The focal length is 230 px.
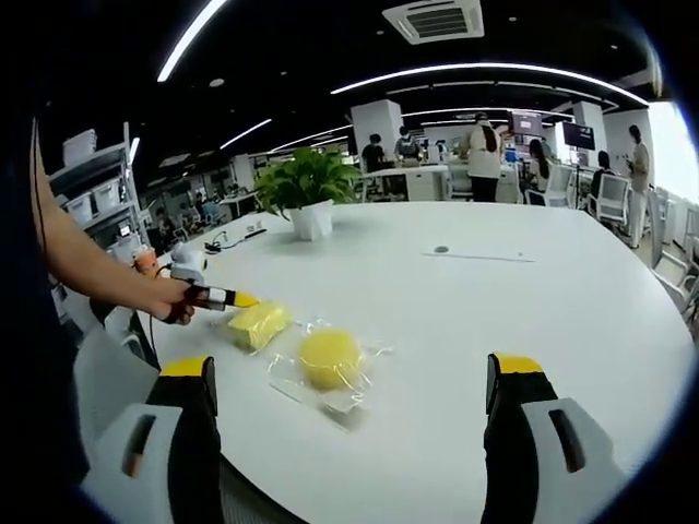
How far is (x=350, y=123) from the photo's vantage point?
5247 millimetres

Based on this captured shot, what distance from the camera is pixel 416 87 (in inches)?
157.41

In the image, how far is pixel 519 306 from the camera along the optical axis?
311mm

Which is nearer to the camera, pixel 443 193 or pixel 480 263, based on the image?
pixel 480 263

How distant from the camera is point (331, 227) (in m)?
0.861

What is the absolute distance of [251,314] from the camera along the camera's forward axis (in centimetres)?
36.5

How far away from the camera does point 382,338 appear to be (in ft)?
1.072

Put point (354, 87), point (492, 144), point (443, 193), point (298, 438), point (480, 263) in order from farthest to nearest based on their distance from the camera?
1. point (354, 87)
2. point (443, 193)
3. point (492, 144)
4. point (480, 263)
5. point (298, 438)

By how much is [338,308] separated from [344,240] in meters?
0.364

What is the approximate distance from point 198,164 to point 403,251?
6350 millimetres

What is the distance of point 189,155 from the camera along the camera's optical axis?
14.515 feet

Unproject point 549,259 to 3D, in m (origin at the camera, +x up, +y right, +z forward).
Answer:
(-0.004, 0.480, 0.404)

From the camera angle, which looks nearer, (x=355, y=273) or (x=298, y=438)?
(x=298, y=438)

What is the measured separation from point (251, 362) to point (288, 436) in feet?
0.492

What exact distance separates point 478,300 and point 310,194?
58.8cm

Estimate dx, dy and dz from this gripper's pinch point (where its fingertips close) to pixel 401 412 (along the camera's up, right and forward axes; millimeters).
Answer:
(-117, 44, 82)

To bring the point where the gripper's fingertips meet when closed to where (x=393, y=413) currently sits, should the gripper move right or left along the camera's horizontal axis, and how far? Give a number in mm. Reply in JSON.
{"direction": "right", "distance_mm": 36}

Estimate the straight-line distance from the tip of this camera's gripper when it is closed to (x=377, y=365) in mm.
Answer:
180

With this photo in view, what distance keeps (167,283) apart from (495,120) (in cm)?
707.4

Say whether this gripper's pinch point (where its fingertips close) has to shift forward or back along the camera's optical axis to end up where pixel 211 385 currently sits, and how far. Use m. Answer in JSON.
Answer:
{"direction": "back", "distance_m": 0.047}

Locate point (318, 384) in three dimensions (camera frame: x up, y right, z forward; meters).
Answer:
(-0.164, -0.043, 0.262)

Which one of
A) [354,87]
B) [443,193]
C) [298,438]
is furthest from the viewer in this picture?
[354,87]

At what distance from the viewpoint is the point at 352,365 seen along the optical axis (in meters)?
0.253

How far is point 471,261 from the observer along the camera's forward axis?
48.0 centimetres

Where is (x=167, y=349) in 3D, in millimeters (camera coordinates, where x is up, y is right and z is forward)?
(-198, -394, 345)

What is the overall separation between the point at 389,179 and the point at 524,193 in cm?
231.5

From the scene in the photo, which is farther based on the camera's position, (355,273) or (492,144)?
(492,144)
